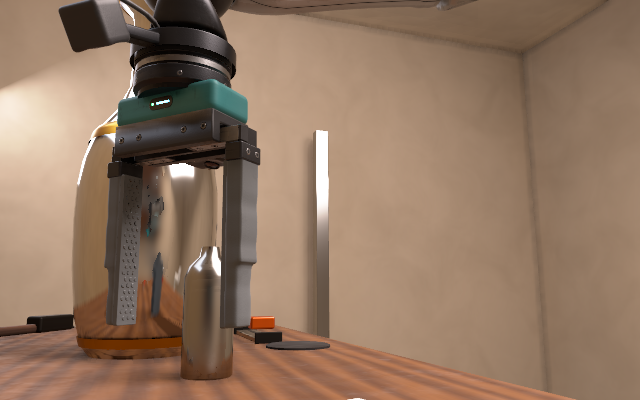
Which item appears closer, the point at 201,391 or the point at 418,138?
the point at 201,391

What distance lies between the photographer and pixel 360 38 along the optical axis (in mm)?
3675

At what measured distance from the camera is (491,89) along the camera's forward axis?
398.2 centimetres

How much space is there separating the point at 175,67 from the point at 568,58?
394.0 centimetres

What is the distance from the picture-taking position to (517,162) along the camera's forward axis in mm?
3950

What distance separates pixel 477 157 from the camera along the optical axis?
3.836 metres

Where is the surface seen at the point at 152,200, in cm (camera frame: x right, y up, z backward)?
(-28.3, -0.1, -88.1)

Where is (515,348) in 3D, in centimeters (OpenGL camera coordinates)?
(138.0, -104.8, -367.5)

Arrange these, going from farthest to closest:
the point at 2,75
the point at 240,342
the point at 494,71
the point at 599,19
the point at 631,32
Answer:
the point at 494,71, the point at 599,19, the point at 631,32, the point at 2,75, the point at 240,342

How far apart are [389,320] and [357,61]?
70.07 inches

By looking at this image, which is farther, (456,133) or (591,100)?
(456,133)

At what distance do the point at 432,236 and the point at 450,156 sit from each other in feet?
2.003

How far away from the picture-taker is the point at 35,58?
2.950 meters

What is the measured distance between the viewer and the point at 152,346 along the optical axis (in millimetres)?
865

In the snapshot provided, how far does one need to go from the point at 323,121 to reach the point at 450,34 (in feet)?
3.985

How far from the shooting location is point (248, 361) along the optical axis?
2.749ft

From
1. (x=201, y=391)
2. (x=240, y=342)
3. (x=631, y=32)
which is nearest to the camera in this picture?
(x=201, y=391)

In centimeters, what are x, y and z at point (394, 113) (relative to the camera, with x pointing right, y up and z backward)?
(52.4, 60.9, -366.5)

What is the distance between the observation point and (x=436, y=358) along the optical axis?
3462 millimetres

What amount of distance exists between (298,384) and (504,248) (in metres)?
3.438

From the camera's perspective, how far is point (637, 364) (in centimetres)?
305.2

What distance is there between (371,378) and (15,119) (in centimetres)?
288.1
